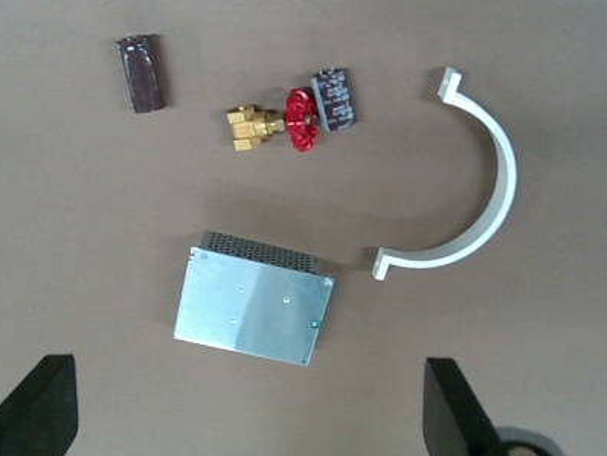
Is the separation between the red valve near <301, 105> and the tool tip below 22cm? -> No.
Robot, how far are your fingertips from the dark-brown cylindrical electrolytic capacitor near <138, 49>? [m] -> Around 0.370m.
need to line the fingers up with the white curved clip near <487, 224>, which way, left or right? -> Right.
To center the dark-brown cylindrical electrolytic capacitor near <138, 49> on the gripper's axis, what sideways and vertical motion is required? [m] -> 0.111m to the left and 0.129m up.
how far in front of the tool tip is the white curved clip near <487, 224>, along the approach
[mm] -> Around 361mm.
